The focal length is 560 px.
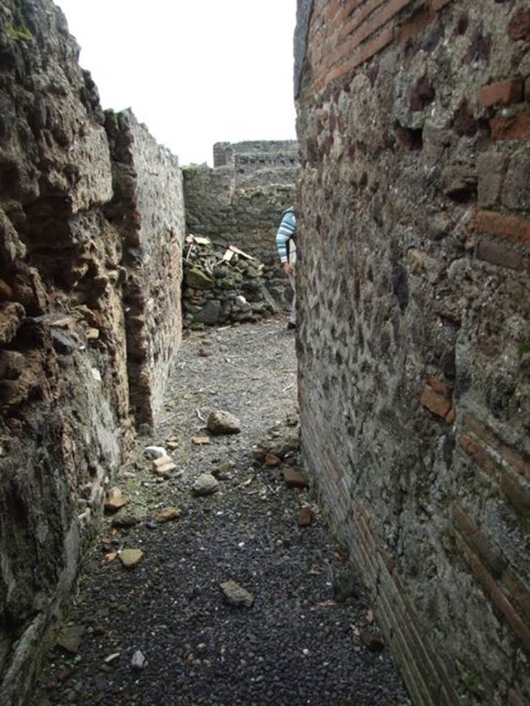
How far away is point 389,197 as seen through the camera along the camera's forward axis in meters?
2.15

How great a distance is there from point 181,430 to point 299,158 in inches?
104

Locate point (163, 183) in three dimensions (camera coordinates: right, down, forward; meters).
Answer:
(-1.23, -2.05, 6.81)

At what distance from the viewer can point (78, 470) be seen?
3.38 m

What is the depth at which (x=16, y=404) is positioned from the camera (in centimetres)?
242

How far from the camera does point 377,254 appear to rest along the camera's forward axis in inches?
93.2

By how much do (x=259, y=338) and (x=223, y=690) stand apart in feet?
19.6

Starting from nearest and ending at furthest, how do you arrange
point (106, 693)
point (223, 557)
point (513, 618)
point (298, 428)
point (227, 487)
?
point (513, 618) → point (106, 693) → point (223, 557) → point (227, 487) → point (298, 428)

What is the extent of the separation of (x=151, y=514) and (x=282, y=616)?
1319 mm

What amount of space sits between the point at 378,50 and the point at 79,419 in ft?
8.59

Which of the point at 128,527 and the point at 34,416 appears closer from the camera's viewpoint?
the point at 34,416

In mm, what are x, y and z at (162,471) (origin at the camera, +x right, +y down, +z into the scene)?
(-793, 922, 4348)

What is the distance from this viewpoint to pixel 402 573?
7.47ft

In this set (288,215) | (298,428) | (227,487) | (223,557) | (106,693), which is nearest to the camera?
(106,693)

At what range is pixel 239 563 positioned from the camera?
10.7 ft

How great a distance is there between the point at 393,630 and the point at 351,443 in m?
0.89

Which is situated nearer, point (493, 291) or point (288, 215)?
point (493, 291)

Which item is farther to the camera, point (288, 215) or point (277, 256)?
point (277, 256)

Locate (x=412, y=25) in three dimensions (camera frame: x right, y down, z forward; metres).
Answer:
(0.48, -1.07, 1.83)

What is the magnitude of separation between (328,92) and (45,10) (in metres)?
1.59

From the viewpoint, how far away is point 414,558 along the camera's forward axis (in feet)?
7.04

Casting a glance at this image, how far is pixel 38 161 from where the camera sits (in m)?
2.97

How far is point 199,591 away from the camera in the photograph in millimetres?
3039
